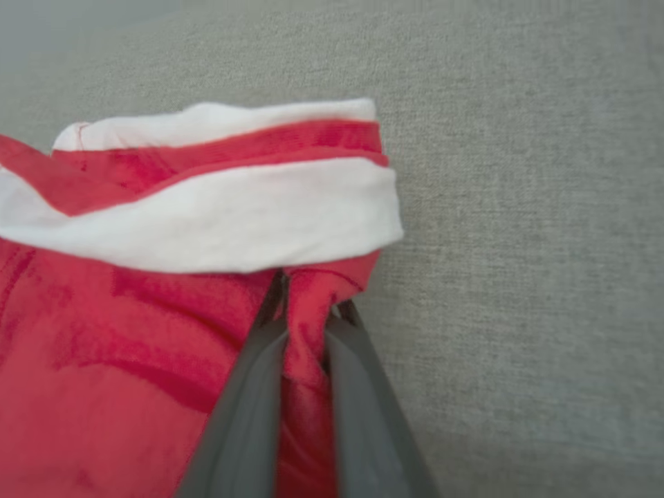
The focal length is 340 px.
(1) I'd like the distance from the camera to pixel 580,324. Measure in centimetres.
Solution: 10.8 centimetres.
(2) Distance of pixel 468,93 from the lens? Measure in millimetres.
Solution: 150 millimetres.
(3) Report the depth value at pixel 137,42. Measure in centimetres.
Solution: 24.9 centimetres.
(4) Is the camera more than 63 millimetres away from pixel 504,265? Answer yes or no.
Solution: Yes.
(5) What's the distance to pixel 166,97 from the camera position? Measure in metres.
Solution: 0.202 metres.
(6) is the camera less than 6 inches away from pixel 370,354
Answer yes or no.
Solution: Yes.
